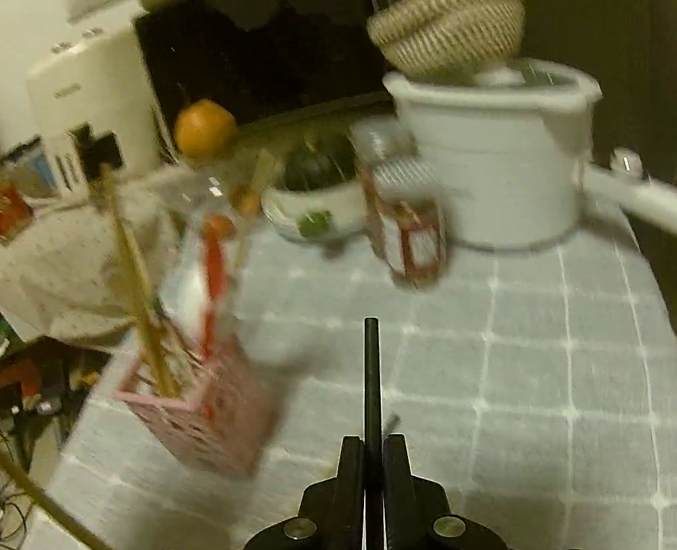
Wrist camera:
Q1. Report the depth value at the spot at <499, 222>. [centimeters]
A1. 39.4cm

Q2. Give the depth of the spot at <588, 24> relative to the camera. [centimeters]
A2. 44.0cm

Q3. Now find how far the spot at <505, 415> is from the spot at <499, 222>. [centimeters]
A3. 20.4cm

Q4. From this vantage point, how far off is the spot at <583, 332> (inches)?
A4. 12.3in

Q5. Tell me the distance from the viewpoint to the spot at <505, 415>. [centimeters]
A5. 27.3cm

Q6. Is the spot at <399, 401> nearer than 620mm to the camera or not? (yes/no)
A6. Yes

